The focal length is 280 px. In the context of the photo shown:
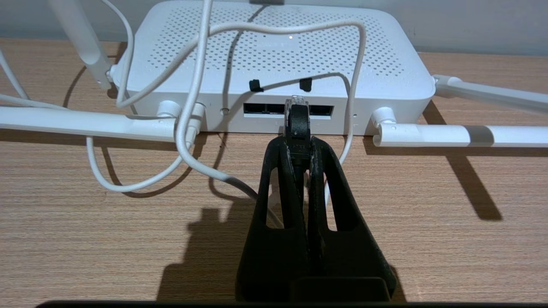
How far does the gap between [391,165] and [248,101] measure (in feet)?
0.340

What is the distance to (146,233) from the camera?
0.490ft

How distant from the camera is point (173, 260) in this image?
5.50 inches

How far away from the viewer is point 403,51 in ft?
0.675

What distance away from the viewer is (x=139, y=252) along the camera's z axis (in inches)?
5.60

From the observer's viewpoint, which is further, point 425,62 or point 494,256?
point 425,62

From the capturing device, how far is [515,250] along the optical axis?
0.490 feet

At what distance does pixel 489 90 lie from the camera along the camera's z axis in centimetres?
16.0

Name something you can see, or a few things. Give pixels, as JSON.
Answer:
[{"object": "ethernet cable", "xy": [297, 117]}]

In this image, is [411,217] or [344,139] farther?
[344,139]

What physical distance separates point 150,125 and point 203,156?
39 millimetres

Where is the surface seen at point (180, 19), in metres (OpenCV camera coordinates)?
(-0.075, -0.110, 0.222)

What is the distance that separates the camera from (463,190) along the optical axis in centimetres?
17.4

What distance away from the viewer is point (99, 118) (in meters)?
0.159

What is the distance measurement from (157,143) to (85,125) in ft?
0.140

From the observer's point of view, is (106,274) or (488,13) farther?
(488,13)

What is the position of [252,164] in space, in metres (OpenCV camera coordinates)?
(-0.014, 0.005, 0.180)

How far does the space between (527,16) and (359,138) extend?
0.269 metres
